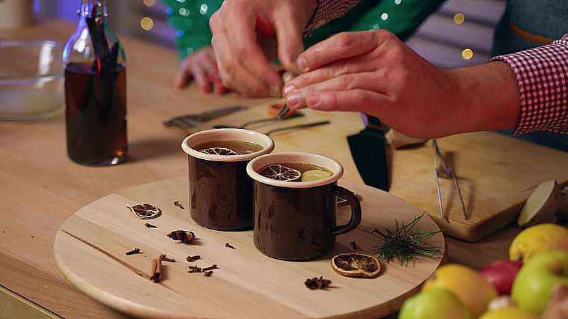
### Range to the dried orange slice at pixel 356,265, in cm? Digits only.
103.2

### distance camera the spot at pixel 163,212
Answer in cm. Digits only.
114.7

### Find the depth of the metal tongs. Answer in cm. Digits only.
127.7

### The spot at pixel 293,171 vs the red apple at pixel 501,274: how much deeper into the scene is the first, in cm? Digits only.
20.9

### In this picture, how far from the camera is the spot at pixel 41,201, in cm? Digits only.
121.7

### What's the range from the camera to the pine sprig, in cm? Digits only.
107.2

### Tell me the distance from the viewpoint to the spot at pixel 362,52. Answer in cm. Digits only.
114.2

